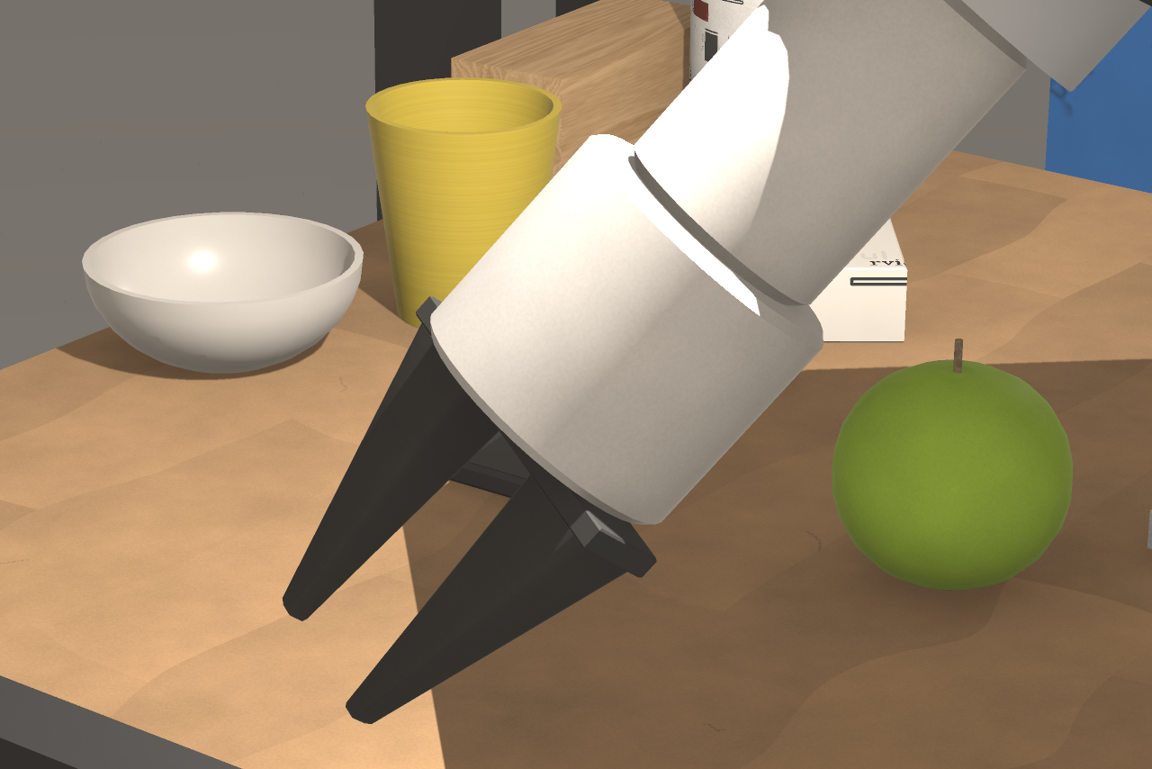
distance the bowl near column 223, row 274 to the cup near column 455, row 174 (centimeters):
10.3
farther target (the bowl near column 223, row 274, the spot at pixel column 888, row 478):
bowl near column 223, row 274
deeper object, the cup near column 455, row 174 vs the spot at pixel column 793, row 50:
cup near column 455, row 174
